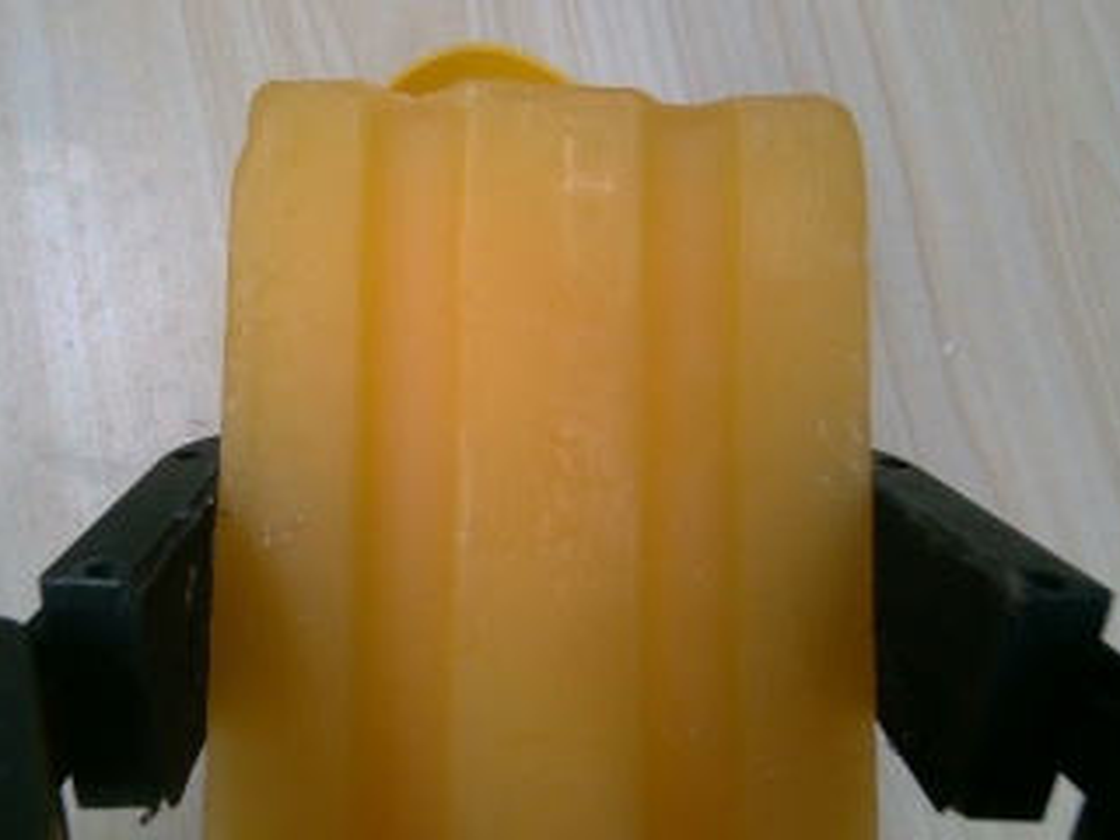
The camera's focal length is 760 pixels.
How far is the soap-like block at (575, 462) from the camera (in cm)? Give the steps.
Real size ≈ 6.5 cm
Edge pixels: (225, 462), (869, 462)
Size in pixels = 869 − 225 = 644 px
Depth = focal length × real size / size in pixels = 760 × 6.5 / 644 = 7.7 cm
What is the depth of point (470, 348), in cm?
7.6
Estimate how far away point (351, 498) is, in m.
0.077
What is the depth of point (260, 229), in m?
0.078
